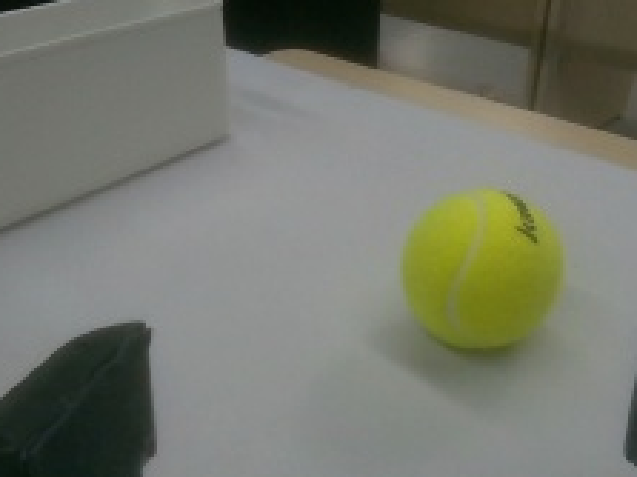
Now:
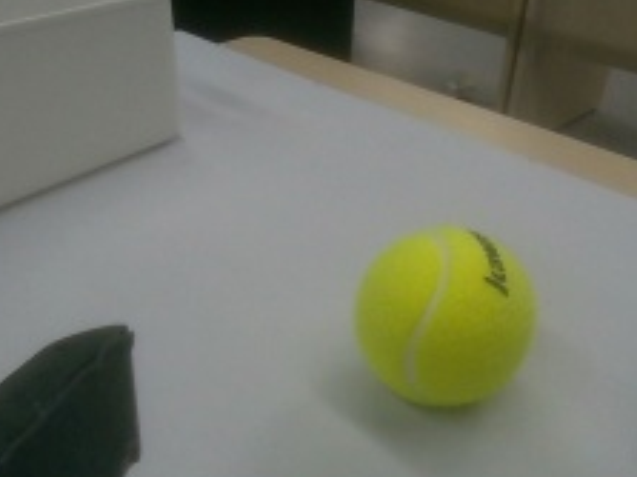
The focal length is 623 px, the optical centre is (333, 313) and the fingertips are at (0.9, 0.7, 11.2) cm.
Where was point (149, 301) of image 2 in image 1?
[209, 272]
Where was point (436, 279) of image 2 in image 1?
[473, 230]
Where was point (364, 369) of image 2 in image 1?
[408, 319]
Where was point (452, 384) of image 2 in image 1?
[490, 321]
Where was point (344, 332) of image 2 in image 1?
[389, 288]
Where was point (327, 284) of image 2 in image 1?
[370, 255]
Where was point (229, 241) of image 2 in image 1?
[279, 222]
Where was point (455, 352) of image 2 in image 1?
[491, 293]
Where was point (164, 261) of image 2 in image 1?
[220, 240]
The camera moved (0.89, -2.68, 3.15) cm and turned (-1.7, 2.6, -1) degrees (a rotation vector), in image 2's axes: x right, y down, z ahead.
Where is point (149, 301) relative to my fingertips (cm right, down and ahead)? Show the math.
Same point in image 1: (209, 272)
Lens distortion: small
With the camera's turn undone = (209, 272) rotated by (1.7, -2.6, 1) degrees = (180, 250)
Parallax in y = 250 - 301 = -51 px
Pixels from centre = 250 - 313 = -63 px
Depth = (focal length · move down - pixels from centre · move ahead) / parallax = (623 · (-2.68) - (-63) · 3.15) / (-51) = (-1669.64 - (-198.45)) / (-51) = -1471.19 / (-51) = 28.8 cm
Right of the camera = (x - centre x) · depth / focal length = (149 - 333) · 28.8 / 623 = -8.5 cm
Down from the camera = (y - centre y) · depth / focal length = (301 - 313) · 28.8 / 623 = -0.6 cm
From the fingertips = (right, down, depth) - fingertips = (-8.5, -0.6, 28.8) - (0.9, 0.7, 11.2) = (-9.4, -1.3, 17.6) cm
Between the fingers? no
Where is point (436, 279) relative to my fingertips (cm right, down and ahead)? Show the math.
Same point in image 1: (473, 230)
Lens distortion: small
With the camera's turn undone = (473, 230) rotated by (1.7, -2.6, 1) degrees = (446, 214)
Parallax in y = 214 - 279 = -65 px
Pixels from centre = 214 - 313 = -99 px
Depth = (focal length · move down - pixels from centre · move ahead) / parallax = (623 · (-2.68) - (-99) · 3.15) / (-65) = (-1669.64 - (-311.85)) / (-65) = -1357.79 / (-65) = 20.9 cm
Right of the camera = (x - centre x) · depth / focal length = (436 - 333) · 20.9 / 623 = 3.5 cm
Down from the camera = (y - centre y) · depth / focal length = (279 - 313) · 20.9 / 623 = -1.1 cm
From the fingertips = (right, down, depth) - fingertips = (3.5, -1.1, 20.9) - (0.9, 0.7, 11.2) = (2.6, -1.8, 9.7) cm
Between the fingers? no
